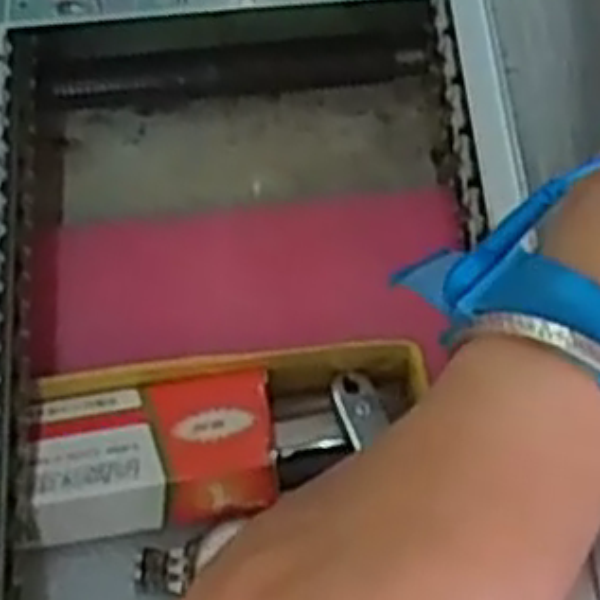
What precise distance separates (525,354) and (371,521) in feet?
0.17

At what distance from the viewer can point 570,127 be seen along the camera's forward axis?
0.38m

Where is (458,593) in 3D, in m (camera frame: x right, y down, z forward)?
(0.033, 0.061, 0.273)

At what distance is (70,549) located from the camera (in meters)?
0.42

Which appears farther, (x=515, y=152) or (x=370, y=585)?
(x=515, y=152)

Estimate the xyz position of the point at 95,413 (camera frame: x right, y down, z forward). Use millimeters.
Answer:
(-65, 36, 422)

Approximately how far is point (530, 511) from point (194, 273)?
0.744 ft

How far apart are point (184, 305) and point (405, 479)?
0.703ft

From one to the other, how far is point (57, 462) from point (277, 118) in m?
0.18

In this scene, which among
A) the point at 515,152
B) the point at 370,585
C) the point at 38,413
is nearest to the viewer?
the point at 370,585

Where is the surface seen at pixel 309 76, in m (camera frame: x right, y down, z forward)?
(0.004, -0.086, 0.492)

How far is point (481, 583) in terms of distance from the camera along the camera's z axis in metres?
0.27

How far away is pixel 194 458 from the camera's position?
40.6 cm

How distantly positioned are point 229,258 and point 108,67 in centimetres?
8.7

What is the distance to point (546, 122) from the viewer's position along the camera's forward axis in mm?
378

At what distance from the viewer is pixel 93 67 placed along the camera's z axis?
49.1cm

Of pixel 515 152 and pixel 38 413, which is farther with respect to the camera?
pixel 38 413

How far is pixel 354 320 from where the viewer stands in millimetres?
486

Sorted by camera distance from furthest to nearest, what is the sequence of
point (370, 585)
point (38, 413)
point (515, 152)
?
point (38, 413) → point (515, 152) → point (370, 585)

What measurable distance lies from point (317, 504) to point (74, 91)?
25.0cm

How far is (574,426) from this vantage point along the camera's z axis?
290 mm

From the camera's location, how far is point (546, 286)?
0.29 metres

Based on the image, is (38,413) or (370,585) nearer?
(370,585)
